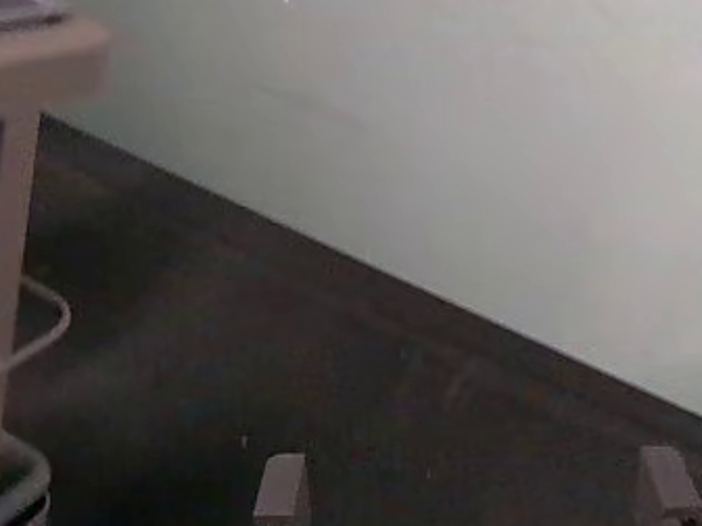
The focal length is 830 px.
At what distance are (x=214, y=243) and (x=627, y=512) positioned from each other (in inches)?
9.32

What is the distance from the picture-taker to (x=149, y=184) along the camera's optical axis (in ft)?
1.522

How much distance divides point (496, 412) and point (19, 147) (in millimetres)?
260

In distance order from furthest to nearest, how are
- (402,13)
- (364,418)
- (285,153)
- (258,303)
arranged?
(285,153) → (402,13) → (258,303) → (364,418)

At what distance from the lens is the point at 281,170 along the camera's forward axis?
806 mm

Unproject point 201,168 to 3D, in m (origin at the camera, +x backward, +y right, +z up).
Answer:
(-0.841, -0.150, 0.097)

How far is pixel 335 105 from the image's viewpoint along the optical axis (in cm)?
75.6

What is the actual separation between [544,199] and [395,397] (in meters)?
0.394

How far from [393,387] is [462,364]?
0.043 metres

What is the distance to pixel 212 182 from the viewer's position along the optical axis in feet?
2.763

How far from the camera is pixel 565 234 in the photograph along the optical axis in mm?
723

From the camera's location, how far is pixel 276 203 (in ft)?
2.703

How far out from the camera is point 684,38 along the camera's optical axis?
617mm

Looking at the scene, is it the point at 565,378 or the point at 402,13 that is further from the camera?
the point at 402,13

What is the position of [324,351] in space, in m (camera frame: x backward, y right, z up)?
(-0.388, -0.011, -0.040)

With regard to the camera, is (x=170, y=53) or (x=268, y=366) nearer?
(x=268, y=366)

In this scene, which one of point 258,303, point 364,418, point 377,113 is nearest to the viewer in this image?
point 364,418

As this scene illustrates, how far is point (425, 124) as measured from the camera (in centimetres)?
73.0

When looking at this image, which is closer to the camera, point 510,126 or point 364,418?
point 364,418

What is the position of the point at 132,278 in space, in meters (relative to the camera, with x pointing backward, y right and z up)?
(-0.399, -0.102, -0.006)

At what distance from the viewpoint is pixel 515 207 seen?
0.731 m

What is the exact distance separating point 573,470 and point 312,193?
1.605 ft
